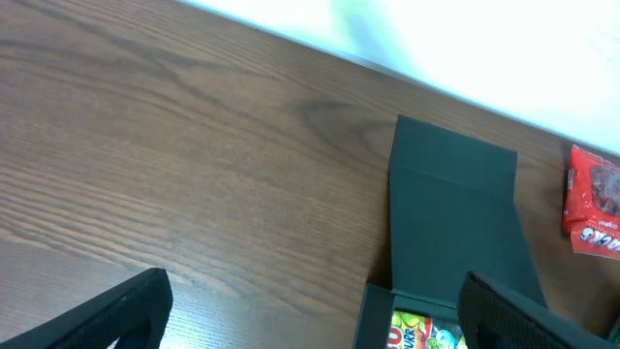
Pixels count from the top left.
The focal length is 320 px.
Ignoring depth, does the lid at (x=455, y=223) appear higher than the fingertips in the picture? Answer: yes
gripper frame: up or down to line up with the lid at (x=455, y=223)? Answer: down
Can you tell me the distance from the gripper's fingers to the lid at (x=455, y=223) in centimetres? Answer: 36.9cm
